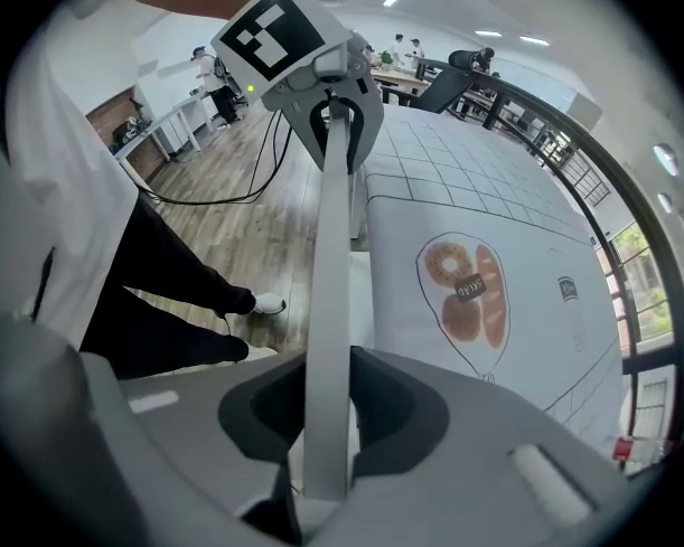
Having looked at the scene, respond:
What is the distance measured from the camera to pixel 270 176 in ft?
4.581

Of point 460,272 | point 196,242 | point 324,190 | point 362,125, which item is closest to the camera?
point 324,190

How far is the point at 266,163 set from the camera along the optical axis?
1.491 meters

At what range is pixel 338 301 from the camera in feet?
0.318

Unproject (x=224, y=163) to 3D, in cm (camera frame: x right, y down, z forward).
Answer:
(-138.9, -129.4, 152.9)

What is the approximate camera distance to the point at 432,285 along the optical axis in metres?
0.172

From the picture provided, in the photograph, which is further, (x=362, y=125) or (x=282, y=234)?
(x=282, y=234)

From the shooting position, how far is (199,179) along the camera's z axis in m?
1.423

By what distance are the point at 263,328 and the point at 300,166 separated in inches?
58.67

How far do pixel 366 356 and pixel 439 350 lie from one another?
0.329 feet

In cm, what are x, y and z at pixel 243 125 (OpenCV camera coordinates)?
(-169.2, -254.4, 206.9)

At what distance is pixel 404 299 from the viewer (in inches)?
6.55

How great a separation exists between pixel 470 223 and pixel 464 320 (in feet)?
0.490

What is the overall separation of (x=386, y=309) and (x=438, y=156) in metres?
0.345

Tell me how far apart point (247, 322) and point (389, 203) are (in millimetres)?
966

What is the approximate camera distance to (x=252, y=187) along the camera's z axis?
1.329 meters

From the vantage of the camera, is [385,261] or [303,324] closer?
[385,261]

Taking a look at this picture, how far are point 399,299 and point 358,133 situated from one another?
0.186 metres

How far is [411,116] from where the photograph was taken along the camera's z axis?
1.260 feet

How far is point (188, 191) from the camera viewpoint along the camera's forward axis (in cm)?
134.0

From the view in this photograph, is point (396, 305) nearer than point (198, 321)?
Yes

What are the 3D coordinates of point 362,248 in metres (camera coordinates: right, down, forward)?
(0.131, -0.160, 1.081)

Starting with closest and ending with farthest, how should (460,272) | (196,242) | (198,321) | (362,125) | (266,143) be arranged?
1. (362,125)
2. (460,272)
3. (198,321)
4. (196,242)
5. (266,143)
